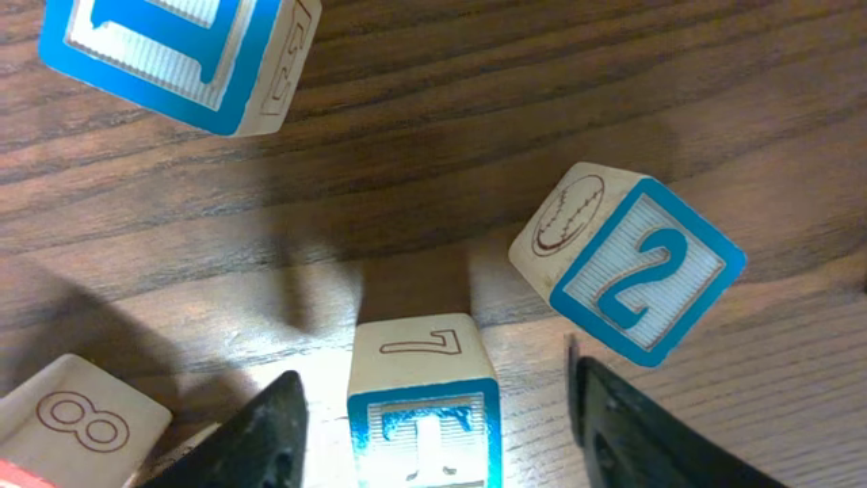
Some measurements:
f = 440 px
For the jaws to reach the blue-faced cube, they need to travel zero centimetres to the left, one centimetre up and one centimetre back.
